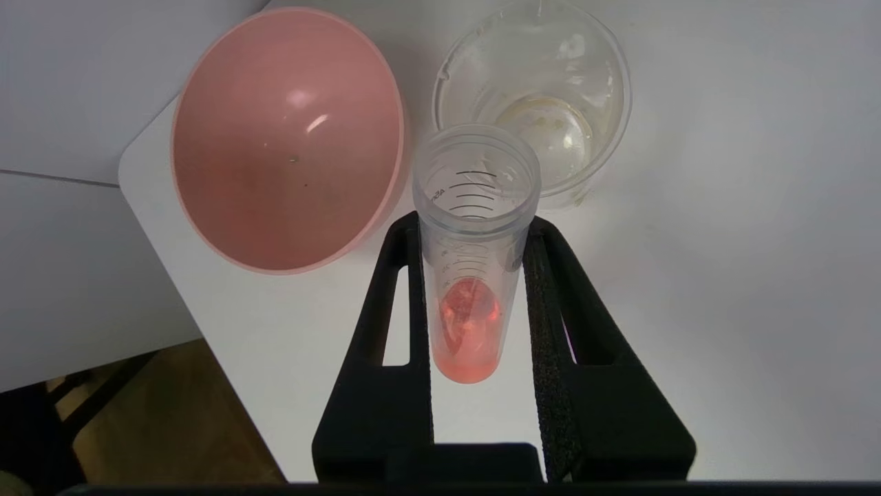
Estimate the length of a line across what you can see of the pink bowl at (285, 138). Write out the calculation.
True span ~ 14.2 cm
Opposite edges: (171, 140), (404, 140)
Apparent span = 404 - 171 = 233 px
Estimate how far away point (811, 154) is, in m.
0.245
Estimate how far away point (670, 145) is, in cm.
26.5
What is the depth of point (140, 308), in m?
0.631
